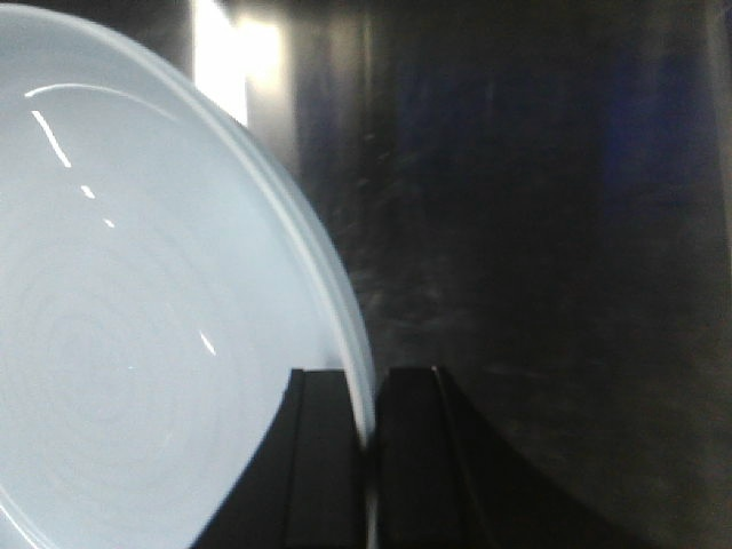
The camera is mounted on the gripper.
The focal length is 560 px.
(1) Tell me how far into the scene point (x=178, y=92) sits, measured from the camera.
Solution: 0.113 metres
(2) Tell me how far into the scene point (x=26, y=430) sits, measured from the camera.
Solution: 0.158 metres
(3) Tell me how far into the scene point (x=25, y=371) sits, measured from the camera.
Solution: 0.154 metres
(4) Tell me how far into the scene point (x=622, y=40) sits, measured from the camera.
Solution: 0.298 metres
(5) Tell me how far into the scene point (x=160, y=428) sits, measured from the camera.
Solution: 0.146 metres
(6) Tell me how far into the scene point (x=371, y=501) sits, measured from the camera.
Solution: 0.088 metres
